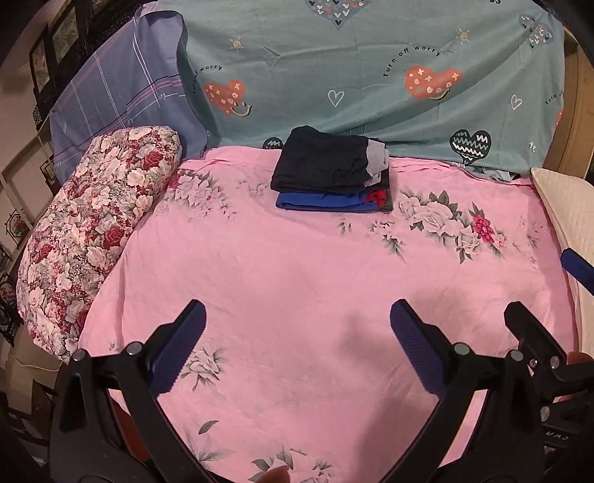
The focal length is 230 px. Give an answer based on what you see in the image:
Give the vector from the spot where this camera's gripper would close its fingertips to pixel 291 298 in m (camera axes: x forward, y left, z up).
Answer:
(0.242, 0.009, -0.070)

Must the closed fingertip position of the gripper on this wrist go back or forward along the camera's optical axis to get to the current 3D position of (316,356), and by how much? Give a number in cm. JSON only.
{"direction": "forward", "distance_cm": 17.2}

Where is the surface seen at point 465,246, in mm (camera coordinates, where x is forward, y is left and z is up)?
(384, -352, -22)

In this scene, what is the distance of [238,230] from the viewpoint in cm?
49.7

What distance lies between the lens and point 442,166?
53.0 centimetres

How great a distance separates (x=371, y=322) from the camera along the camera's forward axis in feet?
1.065

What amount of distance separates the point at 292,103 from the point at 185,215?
433 millimetres

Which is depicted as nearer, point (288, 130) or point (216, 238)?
point (216, 238)

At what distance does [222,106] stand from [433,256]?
72.4cm

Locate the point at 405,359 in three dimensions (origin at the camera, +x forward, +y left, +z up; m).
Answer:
(0.274, -0.161, -0.183)

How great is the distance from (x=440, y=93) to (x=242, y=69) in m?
0.540

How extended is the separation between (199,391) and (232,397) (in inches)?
2.21

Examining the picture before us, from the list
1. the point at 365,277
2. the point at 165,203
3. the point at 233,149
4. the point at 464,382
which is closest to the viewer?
the point at 464,382

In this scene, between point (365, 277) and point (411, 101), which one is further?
point (411, 101)

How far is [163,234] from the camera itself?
52.6 centimetres

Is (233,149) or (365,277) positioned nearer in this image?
(365,277)

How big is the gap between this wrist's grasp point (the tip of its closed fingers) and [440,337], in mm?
82

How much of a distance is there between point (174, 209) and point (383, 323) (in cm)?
59.1

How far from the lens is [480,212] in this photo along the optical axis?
43.4cm

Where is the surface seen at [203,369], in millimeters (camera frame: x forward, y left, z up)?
(296, 149, -212)

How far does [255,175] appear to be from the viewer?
0.615 metres

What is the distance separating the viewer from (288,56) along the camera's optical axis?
0.464m

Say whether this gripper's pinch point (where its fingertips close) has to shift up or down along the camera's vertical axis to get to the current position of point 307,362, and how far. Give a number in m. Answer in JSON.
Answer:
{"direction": "down", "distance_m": 0.149}

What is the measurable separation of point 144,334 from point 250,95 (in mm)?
670

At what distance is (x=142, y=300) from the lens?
39.9 cm

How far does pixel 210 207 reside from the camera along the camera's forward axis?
566mm

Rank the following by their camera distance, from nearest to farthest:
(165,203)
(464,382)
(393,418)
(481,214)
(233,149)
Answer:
1. (464,382)
2. (393,418)
3. (481,214)
4. (165,203)
5. (233,149)
